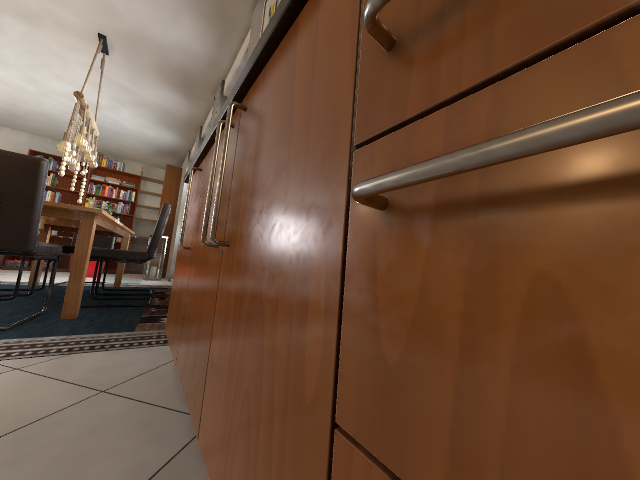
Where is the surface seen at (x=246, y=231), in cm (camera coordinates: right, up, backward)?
(-13.2, 1.5, -42.0)

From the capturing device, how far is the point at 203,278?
0.641m

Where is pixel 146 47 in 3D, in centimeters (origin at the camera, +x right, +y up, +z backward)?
(-177.1, 196.5, -237.7)

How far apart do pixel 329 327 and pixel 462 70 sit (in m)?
0.213

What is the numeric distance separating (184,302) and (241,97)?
0.690 m

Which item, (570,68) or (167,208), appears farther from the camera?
(167,208)

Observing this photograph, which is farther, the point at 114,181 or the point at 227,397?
the point at 114,181

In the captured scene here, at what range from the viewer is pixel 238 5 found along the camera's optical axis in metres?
1.917

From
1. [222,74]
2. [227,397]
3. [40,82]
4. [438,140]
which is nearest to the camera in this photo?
[438,140]

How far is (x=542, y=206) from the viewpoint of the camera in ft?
0.354

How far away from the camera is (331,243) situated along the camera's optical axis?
0.739 feet

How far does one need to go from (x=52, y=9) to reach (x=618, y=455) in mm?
3830

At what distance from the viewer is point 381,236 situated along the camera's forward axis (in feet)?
0.587

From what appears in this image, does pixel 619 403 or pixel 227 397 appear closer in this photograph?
pixel 619 403

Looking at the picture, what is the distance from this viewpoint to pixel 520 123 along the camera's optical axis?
119 millimetres

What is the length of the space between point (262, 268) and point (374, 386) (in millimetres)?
225

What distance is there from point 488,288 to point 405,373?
7.4 cm

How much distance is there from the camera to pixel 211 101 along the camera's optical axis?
3.111m

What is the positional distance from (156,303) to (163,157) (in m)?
4.057

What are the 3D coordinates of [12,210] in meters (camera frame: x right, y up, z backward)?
(-1.691, 0.162, -1.281)

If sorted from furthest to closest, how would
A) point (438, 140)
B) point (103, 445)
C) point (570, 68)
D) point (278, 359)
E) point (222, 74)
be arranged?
point (222, 74), point (103, 445), point (278, 359), point (438, 140), point (570, 68)

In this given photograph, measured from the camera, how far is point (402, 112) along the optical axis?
179 mm

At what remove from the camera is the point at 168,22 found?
6.902 feet
